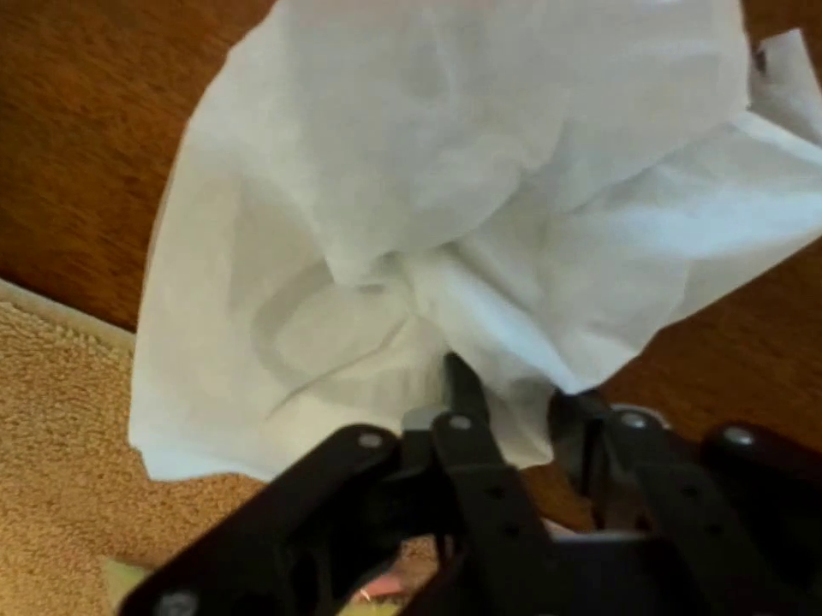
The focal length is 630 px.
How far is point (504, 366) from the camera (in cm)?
14.9
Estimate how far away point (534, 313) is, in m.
0.152
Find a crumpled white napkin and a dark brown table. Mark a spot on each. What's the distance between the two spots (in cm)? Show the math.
Crumpled white napkin: pixel (447, 171), depth ≈ 14.5 cm
Dark brown table: pixel (61, 171), depth ≈ 17.3 cm
Difference in the image plane ≈ 10.4 cm
Depth difference = 17.3 - 14.5 = 2.8 cm
Straight-line distance = sqrt(difference in the image plane^2 + depth difference^2) = sqrt(10.4^2 + 2.8^2) = 10.8 cm
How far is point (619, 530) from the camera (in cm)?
11.3
